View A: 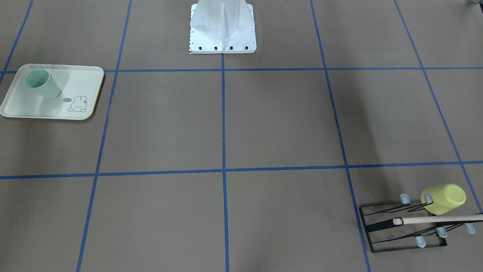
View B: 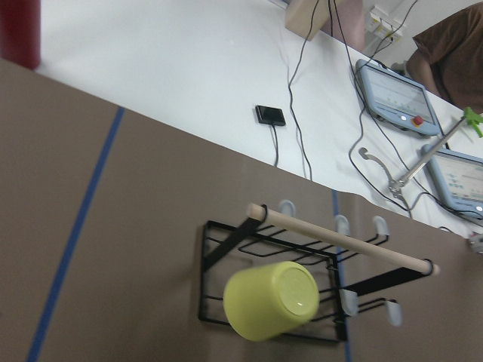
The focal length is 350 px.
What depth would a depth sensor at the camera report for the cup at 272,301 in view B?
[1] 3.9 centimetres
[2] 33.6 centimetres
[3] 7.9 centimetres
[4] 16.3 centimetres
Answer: 2
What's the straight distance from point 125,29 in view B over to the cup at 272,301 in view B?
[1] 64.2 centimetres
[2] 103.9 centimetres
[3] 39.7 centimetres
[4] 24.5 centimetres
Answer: 1
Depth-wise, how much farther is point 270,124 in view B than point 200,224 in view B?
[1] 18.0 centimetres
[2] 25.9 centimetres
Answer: 2
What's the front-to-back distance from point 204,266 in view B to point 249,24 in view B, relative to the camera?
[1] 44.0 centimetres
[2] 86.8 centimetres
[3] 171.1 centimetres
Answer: 1
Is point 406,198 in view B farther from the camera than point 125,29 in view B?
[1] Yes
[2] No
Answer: 1
